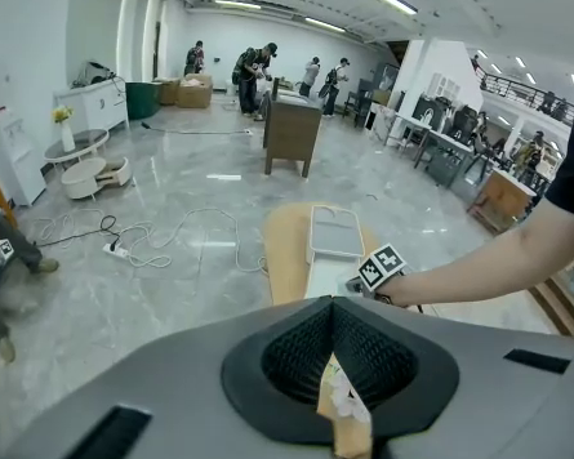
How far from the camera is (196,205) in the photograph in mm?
1567

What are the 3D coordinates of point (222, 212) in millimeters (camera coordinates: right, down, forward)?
(-514, -131, 1550)

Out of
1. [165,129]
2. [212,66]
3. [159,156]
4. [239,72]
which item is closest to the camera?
[159,156]

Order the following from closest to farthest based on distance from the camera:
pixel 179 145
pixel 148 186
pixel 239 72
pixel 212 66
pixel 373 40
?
1. pixel 148 186
2. pixel 179 145
3. pixel 239 72
4. pixel 373 40
5. pixel 212 66

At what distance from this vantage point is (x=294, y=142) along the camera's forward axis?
1811 millimetres

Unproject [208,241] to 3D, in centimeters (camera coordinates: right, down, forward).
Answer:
(-53.5, 8.9, 133.0)

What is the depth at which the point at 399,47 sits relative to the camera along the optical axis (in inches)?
142.10

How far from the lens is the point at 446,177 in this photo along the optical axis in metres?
2.689

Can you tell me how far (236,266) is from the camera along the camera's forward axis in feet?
4.025

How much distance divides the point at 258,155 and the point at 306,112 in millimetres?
940

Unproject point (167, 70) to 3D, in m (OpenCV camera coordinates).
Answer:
(-3.483, -4.059, 3.963)

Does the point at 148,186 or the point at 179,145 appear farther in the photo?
the point at 179,145

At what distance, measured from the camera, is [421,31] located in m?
2.301

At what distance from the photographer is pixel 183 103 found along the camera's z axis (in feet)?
12.011

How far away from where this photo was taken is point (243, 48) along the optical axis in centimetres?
459.1

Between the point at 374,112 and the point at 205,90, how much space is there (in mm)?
3979

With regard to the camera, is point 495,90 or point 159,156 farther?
point 495,90

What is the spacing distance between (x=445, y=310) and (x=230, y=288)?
140.6 cm

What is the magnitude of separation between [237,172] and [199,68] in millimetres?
4734

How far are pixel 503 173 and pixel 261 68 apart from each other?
447.6 cm

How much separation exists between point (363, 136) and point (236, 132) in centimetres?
295.8

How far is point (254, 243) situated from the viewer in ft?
4.510

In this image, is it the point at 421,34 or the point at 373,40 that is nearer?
the point at 421,34
